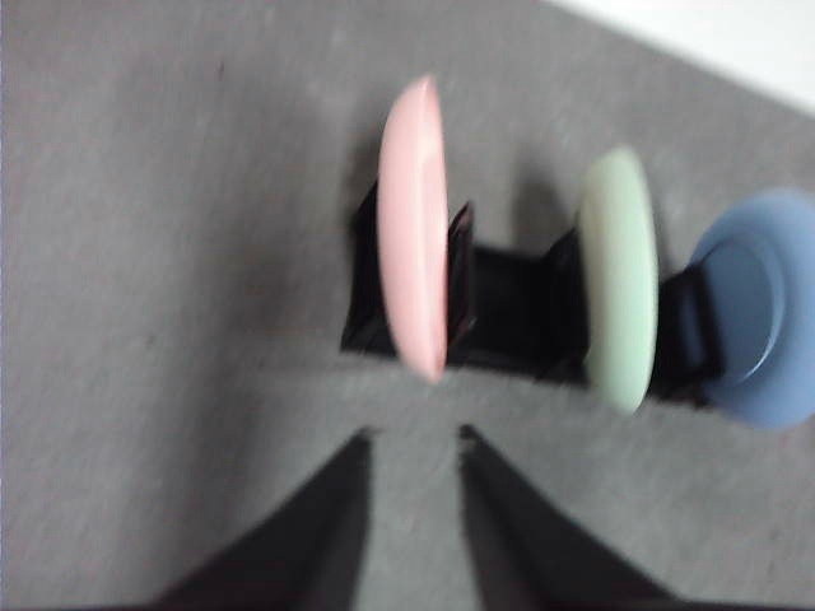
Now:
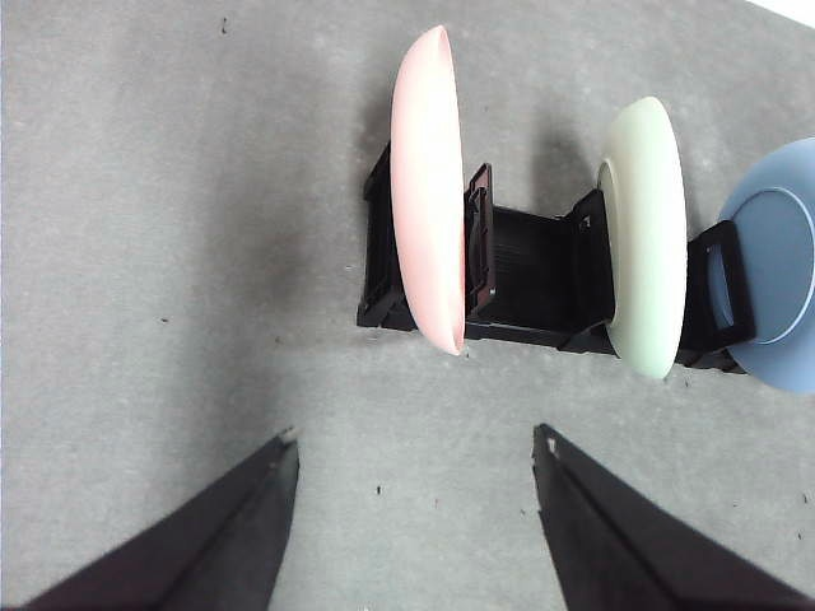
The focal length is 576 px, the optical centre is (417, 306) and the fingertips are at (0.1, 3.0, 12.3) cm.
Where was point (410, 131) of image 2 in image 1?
[397, 173]
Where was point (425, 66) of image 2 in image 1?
[413, 115]
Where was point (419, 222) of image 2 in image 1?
[403, 256]
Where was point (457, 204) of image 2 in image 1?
[440, 241]
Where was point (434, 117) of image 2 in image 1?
[420, 160]
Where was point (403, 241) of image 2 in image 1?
[386, 273]
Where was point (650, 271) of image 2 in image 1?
[621, 309]
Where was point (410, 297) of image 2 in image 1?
[392, 326]
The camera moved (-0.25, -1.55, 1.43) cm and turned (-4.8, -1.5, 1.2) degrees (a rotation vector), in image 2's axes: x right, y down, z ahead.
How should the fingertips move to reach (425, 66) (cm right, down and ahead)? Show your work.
Match in image 1: (413, 115)
Lens distortion: small
Corrected for the turn = (413, 115) rotated by (4.8, 1.5, -1.2) degrees = (424, 60)
Parallax in y = 60 - 66 = -6 px, too small to triangulate
Estimated depth ≈ 30.3 cm
Right of the camera = (x - centre x) · depth / focal length = (425 - 417) · 30.3 / 576 = 0.4 cm
Down from the camera = (y - centre y) · depth / focal length = (66 - 306) · 30.3 / 576 = -12.6 cm
Offset = (right, down, depth) - fingertips = (0.4, -12.6, 30.3) - (0.1, 3.0, 12.3) = (0.3, -15.6, 18.0) cm
Between the fingers? no
